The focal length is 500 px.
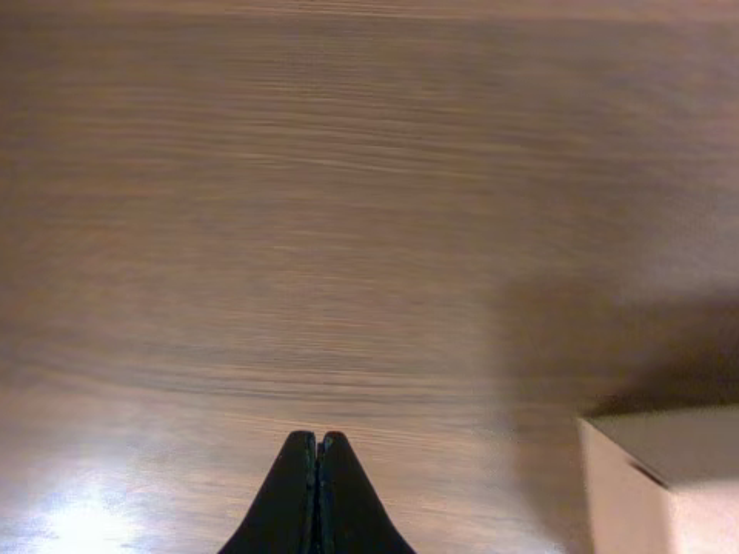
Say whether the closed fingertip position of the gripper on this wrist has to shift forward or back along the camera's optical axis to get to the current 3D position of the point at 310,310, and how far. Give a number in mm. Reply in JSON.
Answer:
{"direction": "forward", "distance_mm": 253}

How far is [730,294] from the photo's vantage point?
1.124ft

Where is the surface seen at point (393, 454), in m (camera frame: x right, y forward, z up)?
(0.016, 0.349, -0.123)

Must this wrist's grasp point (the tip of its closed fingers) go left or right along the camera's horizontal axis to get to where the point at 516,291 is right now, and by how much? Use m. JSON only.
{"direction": "right", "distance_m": 0.107}

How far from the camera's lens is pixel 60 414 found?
0.352m

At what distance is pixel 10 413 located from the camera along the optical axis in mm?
353

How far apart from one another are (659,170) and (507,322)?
139 millimetres

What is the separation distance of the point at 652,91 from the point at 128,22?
0.362 m

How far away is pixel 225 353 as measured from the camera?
1.145 feet

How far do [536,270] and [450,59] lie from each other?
0.153m

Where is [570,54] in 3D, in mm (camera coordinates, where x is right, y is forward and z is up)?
(131, 340, 146)

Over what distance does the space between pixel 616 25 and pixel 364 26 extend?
164 millimetres

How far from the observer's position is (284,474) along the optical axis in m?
0.073

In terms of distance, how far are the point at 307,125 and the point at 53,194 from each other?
19.6cm

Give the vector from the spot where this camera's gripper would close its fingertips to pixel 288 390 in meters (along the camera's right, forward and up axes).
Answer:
(-0.048, 0.254, -0.046)

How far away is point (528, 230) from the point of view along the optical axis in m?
0.343

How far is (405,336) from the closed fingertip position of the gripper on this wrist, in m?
0.254

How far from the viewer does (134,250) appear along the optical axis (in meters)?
0.348

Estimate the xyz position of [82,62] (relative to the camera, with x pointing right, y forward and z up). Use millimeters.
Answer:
(-210, 346, 157)

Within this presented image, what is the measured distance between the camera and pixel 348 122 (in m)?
0.344

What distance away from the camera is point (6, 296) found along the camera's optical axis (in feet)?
1.153

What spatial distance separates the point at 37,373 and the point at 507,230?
0.356m
